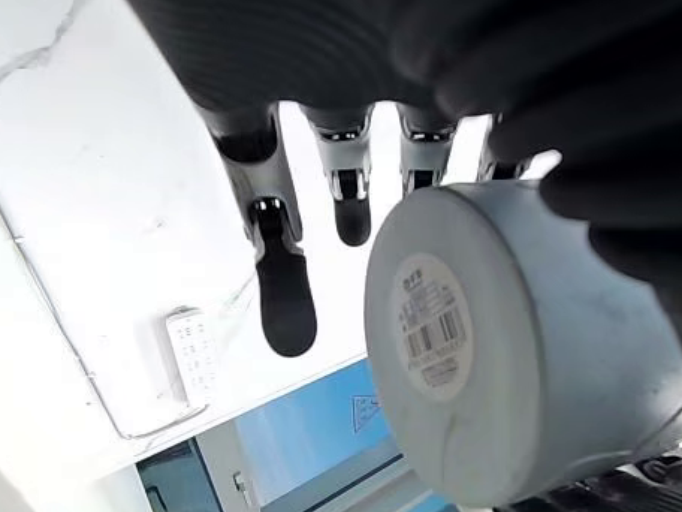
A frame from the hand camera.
### Report the depth value at the spot at pixel [192, 361]. Measure in inches.
roughly 36.3 in

### Estimate the camera's range to the spot at pixel [610, 373]. Measure in inches.
roughly 3.2 in

### What depth would a depth sensor at the camera report for the white barcode sticker at [434, 325], in inches?
roughly 4.3 in

### Work out how far the spot at pixel [506, 193] is from the camera's viewpoint. Measure in inches.
roughly 3.8 in

